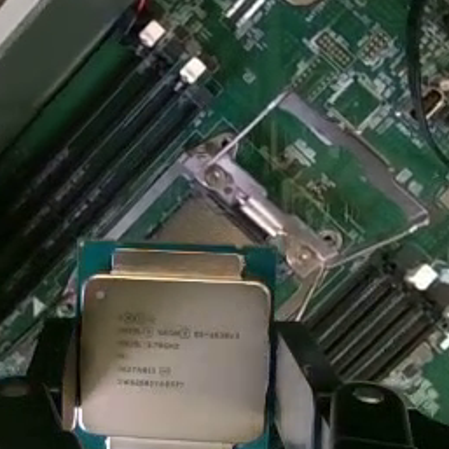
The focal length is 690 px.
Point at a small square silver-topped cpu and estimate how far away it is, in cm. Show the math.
Pixel: (177, 348)
Opposite edges: (171, 441), (178, 253)
Apparent size = √((178 − 171)² + (441 − 253)²) = 188 px
Actual size ≈ 3.7 cm
Depth = focal length × actual size / apparent size = 690 × 3.7 / 188 = 13.6 cm
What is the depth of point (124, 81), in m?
0.274
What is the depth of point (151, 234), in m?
0.279
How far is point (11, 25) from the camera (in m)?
0.127
